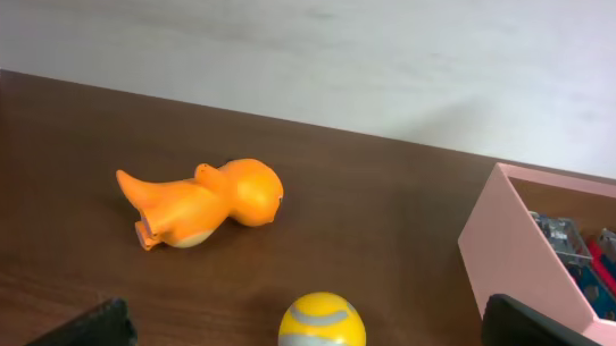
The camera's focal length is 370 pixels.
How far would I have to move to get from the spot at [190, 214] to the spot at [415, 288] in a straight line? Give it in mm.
212 mm
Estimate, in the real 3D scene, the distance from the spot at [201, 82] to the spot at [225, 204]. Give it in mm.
349 mm
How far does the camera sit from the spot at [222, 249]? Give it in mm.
343 mm
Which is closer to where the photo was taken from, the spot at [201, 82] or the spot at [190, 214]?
The spot at [190, 214]
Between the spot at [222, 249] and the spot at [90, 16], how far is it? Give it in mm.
477 mm
